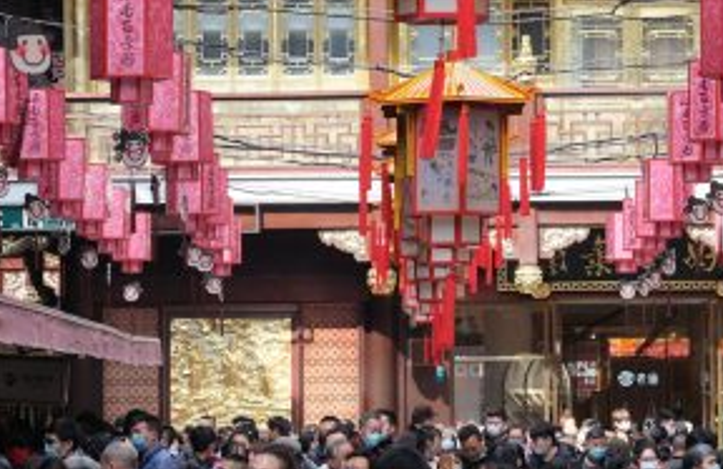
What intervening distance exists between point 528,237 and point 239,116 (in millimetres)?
5012

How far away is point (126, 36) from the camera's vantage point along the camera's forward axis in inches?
1037

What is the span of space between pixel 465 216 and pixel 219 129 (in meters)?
16.5

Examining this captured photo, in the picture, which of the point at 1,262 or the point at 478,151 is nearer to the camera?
the point at 478,151

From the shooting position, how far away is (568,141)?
45.0 metres

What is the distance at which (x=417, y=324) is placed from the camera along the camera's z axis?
4732 centimetres

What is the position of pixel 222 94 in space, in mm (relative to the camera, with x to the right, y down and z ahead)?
(-2164, -2184, 45221)

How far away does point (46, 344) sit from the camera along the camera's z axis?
925 inches

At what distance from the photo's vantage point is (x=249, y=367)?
1866 inches

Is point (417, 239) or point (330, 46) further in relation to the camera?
point (330, 46)

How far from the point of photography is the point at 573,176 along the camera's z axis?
4447cm

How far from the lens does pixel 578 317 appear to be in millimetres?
49219

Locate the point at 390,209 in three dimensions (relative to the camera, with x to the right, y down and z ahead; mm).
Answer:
(346, -301, 34848)

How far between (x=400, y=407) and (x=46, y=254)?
6.27 metres

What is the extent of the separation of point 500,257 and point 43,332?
58.9 ft

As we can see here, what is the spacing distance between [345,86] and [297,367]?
4.83m

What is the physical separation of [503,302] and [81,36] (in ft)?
28.6

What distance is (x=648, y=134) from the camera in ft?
145

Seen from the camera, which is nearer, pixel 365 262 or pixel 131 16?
pixel 131 16

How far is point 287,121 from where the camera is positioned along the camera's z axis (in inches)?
1781

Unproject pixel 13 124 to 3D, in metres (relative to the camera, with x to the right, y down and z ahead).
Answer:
(-3.51, -1.11, 29.41)
